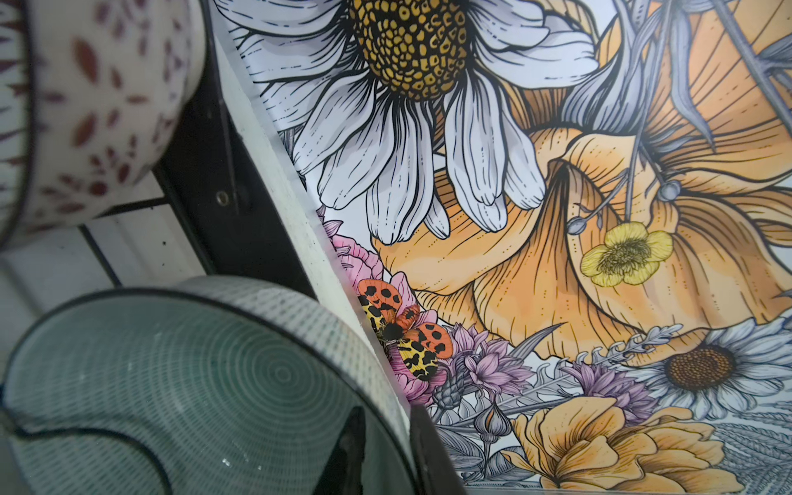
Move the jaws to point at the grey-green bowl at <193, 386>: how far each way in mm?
72 mm left / 2 mm up

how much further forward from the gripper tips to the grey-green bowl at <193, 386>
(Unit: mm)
12 mm

